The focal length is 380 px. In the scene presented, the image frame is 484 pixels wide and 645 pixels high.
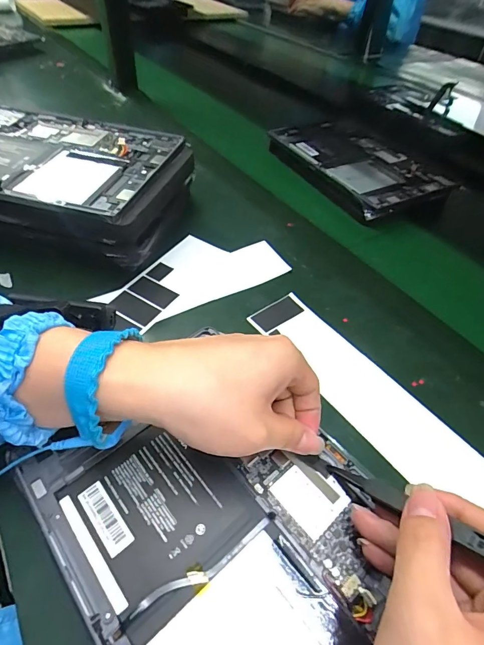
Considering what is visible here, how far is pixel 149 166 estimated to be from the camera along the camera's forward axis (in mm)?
389

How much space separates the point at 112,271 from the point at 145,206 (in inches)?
3.55

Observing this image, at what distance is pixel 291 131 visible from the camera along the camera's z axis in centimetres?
61.3

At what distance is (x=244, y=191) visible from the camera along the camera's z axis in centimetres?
51.1

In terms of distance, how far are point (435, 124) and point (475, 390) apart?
60.9cm

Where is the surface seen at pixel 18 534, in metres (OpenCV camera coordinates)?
(-0.141, 0.134, 0.238)

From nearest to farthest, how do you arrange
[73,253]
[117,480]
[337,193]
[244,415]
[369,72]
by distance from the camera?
[244,415] → [117,480] → [73,253] → [337,193] → [369,72]

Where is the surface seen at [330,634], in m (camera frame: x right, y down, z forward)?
(0.045, 0.157, 0.189)

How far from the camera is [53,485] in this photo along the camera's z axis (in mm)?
237

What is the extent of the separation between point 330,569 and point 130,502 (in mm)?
122

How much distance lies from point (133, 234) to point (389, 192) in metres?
0.345

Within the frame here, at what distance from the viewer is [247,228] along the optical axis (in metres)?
0.458

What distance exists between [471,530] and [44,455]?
0.801ft

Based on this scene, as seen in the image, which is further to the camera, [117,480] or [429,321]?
[429,321]

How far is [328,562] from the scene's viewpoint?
0.690 feet

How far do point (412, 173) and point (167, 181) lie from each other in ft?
1.183

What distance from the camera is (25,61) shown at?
2.699 ft

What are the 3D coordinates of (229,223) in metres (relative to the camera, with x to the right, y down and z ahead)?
(-0.016, -0.123, 0.467)

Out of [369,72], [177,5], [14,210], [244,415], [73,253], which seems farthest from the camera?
[177,5]

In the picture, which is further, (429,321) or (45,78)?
(45,78)

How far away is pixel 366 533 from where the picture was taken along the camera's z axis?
0.659 feet

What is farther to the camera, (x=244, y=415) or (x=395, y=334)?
(x=395, y=334)

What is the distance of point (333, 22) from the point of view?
1.291 m
